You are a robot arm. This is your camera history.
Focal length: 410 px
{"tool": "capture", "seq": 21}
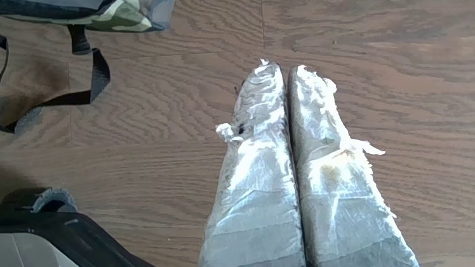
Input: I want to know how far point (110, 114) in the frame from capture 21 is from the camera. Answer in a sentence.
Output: Point (110, 114) in the frame from capture 21 is at a depth of 62.1 cm.
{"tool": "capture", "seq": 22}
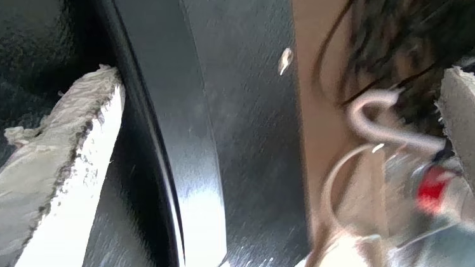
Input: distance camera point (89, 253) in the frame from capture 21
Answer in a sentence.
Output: Measured from the camera, point (89, 253) in the frame from capture 21 is 39.6 cm away.
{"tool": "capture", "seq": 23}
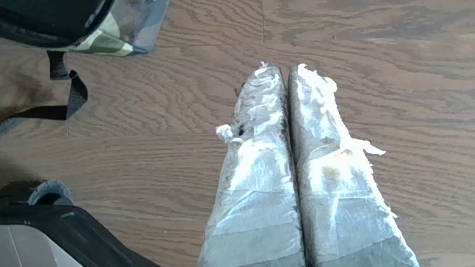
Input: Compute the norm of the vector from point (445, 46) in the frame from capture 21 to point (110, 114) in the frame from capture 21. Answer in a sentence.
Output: The real-world distance between point (445, 46) in the frame from capture 21 and point (110, 114) in the frame from capture 21 is approximately 49.6 cm.
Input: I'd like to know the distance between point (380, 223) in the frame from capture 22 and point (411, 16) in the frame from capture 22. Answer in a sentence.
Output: The 3D distance between point (380, 223) in the frame from capture 22 and point (411, 16) in the frame from capture 22 comes to 31.6 cm.
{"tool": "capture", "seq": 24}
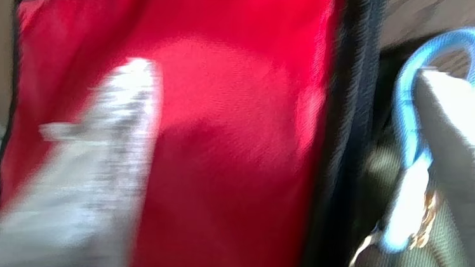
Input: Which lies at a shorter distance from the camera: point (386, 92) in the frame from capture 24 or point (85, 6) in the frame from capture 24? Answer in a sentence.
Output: Weighing point (386, 92) in the frame from capture 24 against point (85, 6) in the frame from capture 24 for camera distance, the nearer is point (386, 92) in the frame from capture 24.
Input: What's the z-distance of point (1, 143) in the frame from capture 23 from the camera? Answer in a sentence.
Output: Looking through the camera, point (1, 143) in the frame from capture 23 is about 63.6 cm away.
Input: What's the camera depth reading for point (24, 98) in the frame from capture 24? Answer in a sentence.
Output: The camera sees point (24, 98) in the frame from capture 24 at a depth of 30.9 cm.
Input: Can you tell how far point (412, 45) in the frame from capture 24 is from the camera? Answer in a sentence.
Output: Seen from the camera, point (412, 45) in the frame from capture 24 lies at a depth of 18.1 cm.
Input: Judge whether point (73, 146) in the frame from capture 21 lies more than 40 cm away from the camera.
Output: Yes.
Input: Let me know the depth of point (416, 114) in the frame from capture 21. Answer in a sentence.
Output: Measured from the camera, point (416, 114) in the frame from capture 21 is 57.0 cm away.
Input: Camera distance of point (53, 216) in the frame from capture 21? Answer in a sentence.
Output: Along the camera's viewing axis, point (53, 216) in the frame from capture 21 is 44.9 cm out.
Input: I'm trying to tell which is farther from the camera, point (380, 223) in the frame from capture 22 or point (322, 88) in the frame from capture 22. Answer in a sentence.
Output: Of point (380, 223) in the frame from capture 22 and point (322, 88) in the frame from capture 22, the one farther from the camera is point (380, 223) in the frame from capture 22.
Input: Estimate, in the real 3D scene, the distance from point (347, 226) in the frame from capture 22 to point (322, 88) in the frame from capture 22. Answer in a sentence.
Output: Between point (347, 226) in the frame from capture 22 and point (322, 88) in the frame from capture 22, the distance is 21.6 cm.
